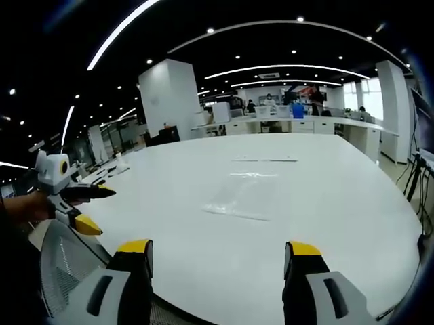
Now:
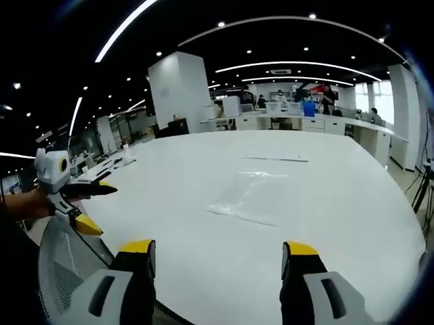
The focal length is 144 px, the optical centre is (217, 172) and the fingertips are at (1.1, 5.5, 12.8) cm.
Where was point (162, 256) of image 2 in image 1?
[160, 257]
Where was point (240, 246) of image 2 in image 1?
[238, 242]
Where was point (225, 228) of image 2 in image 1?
[222, 226]
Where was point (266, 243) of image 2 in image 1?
[264, 239]
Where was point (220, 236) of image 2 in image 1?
[218, 234]
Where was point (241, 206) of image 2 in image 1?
[236, 205]
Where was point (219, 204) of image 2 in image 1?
[215, 205]
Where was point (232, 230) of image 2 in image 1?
[228, 227]
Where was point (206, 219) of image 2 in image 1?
[203, 218]
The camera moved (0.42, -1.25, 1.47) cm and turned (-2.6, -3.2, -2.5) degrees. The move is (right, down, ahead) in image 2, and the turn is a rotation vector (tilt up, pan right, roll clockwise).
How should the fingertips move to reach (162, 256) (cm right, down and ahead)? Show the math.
Match in image 1: (160, 257)
Lens distortion: too large to triangulate
Estimated depth ≈ 22.9 cm
Right of the camera ≈ -10.7 cm
Down from the camera ≈ 16.4 cm
Offset = (right, down, depth) − fingertips = (-10.7, 16.4, 22.9) − (1.1, 5.5, 12.8) = (-11.8, 10.9, 10.1) cm
Between the fingers? no
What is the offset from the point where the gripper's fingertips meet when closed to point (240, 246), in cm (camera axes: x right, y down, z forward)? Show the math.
Match in image 1: (238, 242)
Lens distortion: too large to triangulate
Estimated depth ≈ 23.5 cm
Right of the camera ≈ 4.2 cm
Down from the camera ≈ 13.6 cm
Offset = (right, down, depth) − fingertips = (4.2, 13.6, 23.5) − (1.1, 5.5, 12.8) = (3.1, 8.1, 10.7) cm
Between the fingers? no
